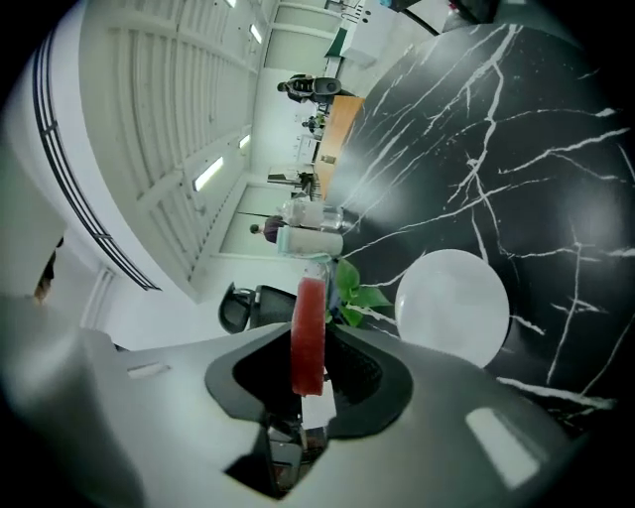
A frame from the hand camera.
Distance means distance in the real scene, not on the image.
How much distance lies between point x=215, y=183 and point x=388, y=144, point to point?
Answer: Roughly 440 cm in a straight line.
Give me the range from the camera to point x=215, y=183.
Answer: 331 cm or so.
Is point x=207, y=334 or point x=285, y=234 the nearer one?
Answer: I'd say point x=285, y=234.
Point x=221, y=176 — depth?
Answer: The depth is 358 cm.
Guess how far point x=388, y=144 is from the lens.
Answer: Point x=388, y=144 sits about 26 cm away.
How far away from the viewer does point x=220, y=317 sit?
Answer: Depth: 64 cm.
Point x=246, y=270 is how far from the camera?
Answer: 329 cm from the camera.
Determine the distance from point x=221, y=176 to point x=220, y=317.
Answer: The distance is about 442 cm.
